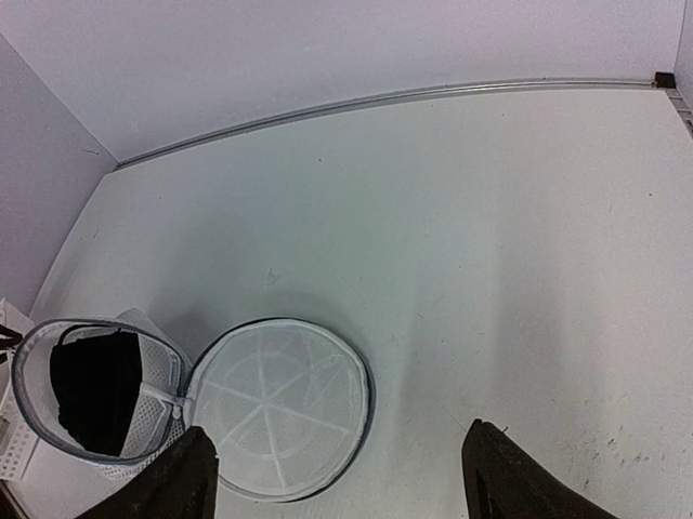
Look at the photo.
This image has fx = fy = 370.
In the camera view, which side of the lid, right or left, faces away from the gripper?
left
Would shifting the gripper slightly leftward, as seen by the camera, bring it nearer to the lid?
yes
